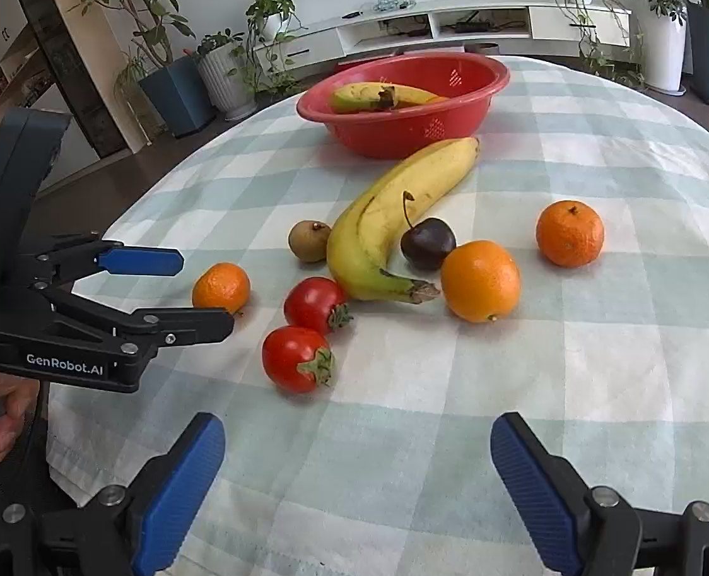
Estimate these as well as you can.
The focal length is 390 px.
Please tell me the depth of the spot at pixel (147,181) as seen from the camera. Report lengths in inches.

From where the picture was taken, the spot at pixel (147,181) is about 80.5 in away.

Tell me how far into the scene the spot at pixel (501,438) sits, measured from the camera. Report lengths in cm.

Measured from the camera, the spot at pixel (501,438) is 10.1 cm away.

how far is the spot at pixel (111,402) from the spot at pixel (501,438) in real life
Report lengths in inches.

The spot at pixel (501,438) and the spot at pixel (111,402) sit about 9.1 in from each other.

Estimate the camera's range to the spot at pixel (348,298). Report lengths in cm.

The spot at pixel (348,298) appears at a camera distance of 21.7 cm.

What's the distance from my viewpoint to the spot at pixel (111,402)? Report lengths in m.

The camera is separated from the spot at pixel (111,402) by 0.209 m.

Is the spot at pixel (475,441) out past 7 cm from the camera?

Yes.

